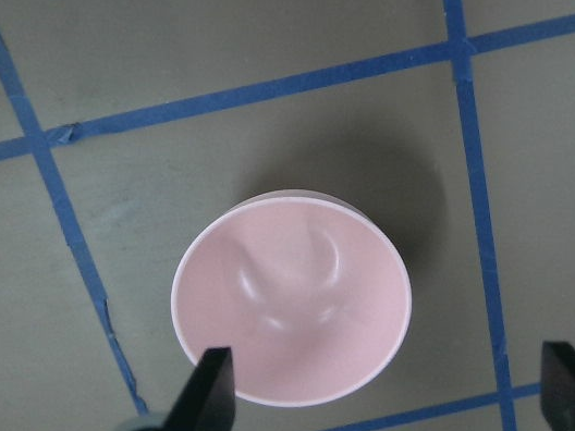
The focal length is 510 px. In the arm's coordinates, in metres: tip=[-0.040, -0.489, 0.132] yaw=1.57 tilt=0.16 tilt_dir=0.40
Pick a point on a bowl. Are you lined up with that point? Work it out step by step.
Bowl: pixel (291, 316)
Where the gripper would land: (356, 231)
Error right in the picture ≈ -0.039 m
Error up in the picture ≈ -0.063 m
Picture right, in the arm's axes = (cos(yaw), sin(yaw)) = (cos(1.57), sin(1.57)) = (0.001, 1.000)
Picture up, in the arm's axes = (-sin(yaw), cos(yaw)) = (-1.000, 0.001)
Move = error right × picture right + error up × picture up = -0.039 × (0.001, 1.000) + (-0.063) × (-1.000, 0.001) = (0.063, -0.039) m
New position = tip + move = (-0.040, -0.489) + (0.063, -0.039) = (0.023, -0.528) m
Length of the move = √(0.063² + (-0.039)²) = 0.074 m
Lined up (within 0.02 m)? 0.074 ≥ 0.02, so no
